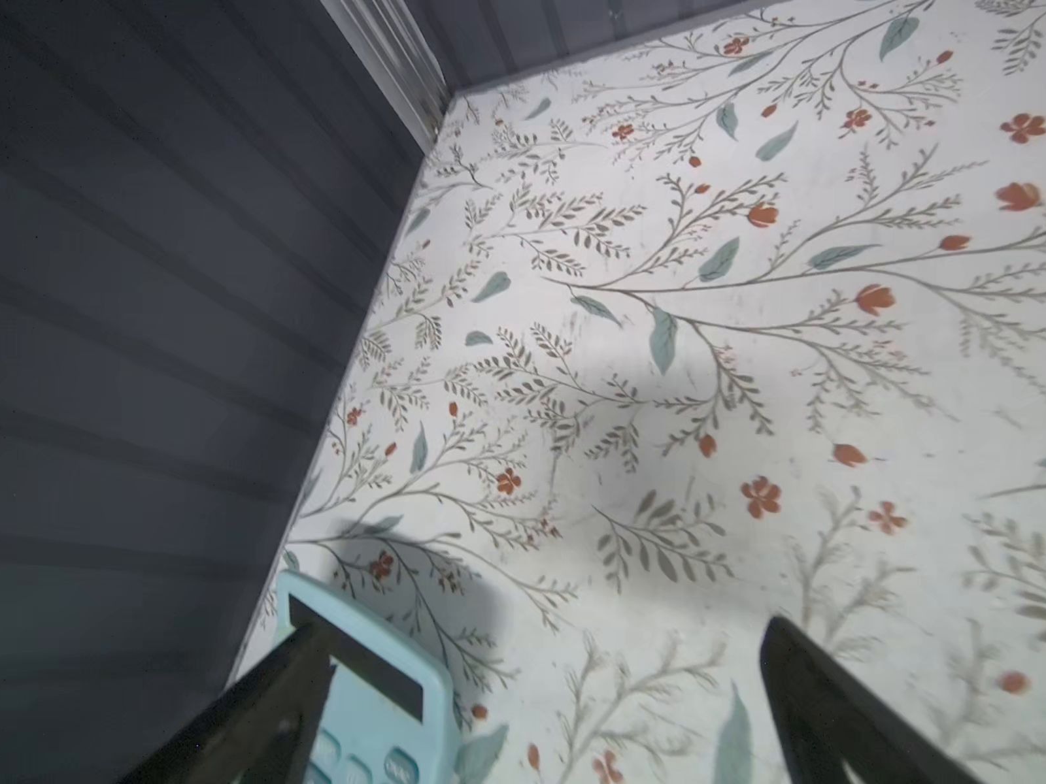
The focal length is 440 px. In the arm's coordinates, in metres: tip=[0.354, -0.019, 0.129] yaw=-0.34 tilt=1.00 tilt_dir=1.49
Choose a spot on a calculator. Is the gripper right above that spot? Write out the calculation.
Calculator: at (385, 739)
Going straight down, the gripper lands at: (639, 638)
Error right in the picture: about -0.111 m
Error up in the picture: about -0.037 m
Picture right, in the arm's axes = (cos(yaw), sin(yaw)) = (cos(-0.34), sin(-0.34)) = (0.943, -0.333)
Picture up, in the arm's axes = (-sin(yaw), cos(yaw)) = (0.333, 0.943)
Move = error right * picture right + error up * picture up = -0.111 * (0.943, -0.333) + (-0.037) * (0.333, 0.943) = (-0.117, 0.002) m
New position = tip + move = (0.354, -0.019) + (-0.117, 0.002) = (0.237, -0.017) m
Length of the move = sqrt((-0.117)^2 + 0.002^2) = 0.117 m
Lined up (within 0.02 m)? 0.117 >= 0.02, so no
